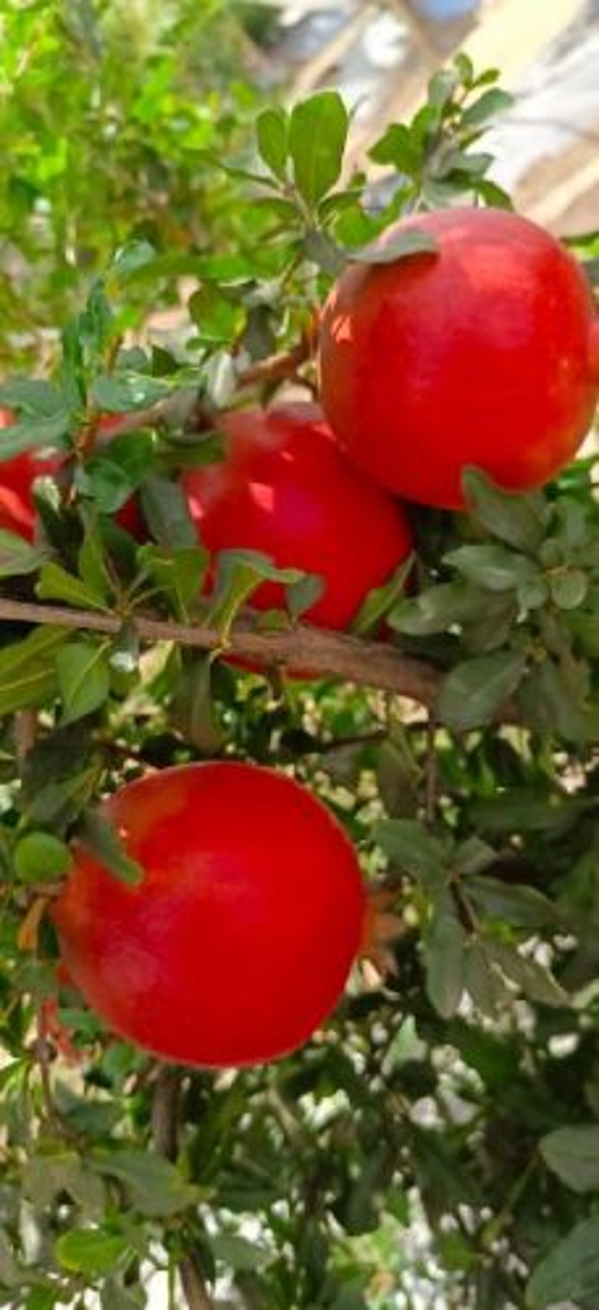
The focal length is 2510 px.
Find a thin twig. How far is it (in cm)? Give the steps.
Location: (432, 770)
Edges: (432, 712), (432, 823)
Size in pixels = 823 - 712 = 111 px
Physical size ≈ 3.2 cm
Distance from the camera = focal length × physical size / size in pixels = 2510 × 3.2 / 111 = 72.4 cm
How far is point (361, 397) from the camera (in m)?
0.686
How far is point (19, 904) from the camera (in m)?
0.711
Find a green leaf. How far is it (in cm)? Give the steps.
Location: (316, 143)
Edges: (311, 208), (324, 93)
Size in pixels = √((324 - 311)² + (208 - 93)²) = 116 px
Physical size ≈ 3.2 cm
Distance from the camera = focal length × physical size / size in pixels = 2510 × 3.2 / 116 = 69.2 cm
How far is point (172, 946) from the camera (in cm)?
68.6
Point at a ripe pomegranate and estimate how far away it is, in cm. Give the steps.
Location: (216, 914)
Edges: (132, 1040), (300, 788)
Size in pixels = √((300 - 132)² + (1040 - 788)²) = 303 px
Physical size ≈ 8.3 cm
Distance from the camera = focal length × physical size / size in pixels = 2510 × 8.3 / 303 = 68.8 cm
